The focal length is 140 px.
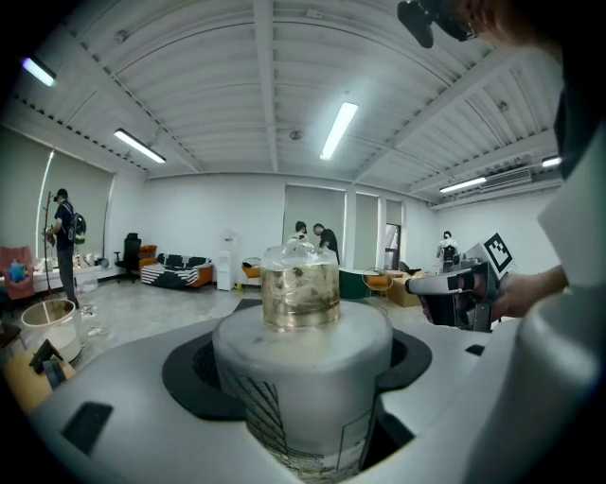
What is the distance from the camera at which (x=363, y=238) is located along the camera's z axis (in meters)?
3.629

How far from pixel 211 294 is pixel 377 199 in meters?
4.744

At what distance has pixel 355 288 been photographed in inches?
108.25

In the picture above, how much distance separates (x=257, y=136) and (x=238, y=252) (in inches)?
97.77

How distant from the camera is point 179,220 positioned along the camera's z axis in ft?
9.750

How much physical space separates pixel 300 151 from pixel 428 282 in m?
3.068

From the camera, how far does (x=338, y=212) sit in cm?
358.8

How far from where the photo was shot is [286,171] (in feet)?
10.089

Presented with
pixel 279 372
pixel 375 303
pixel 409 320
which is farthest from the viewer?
pixel 375 303

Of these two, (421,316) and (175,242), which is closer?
(421,316)

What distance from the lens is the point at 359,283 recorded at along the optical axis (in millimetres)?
2690

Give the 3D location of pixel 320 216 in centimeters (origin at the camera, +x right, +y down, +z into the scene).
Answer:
(44.5, -68.8, 352.8)

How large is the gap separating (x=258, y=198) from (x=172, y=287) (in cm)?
285.9

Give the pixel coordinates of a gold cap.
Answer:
(300,288)

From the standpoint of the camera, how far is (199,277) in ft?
8.221

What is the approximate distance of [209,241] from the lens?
10.193 ft

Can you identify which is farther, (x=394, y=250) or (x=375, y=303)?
(x=394, y=250)

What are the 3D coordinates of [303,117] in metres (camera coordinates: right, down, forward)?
(0.010, -1.835, 1.683)
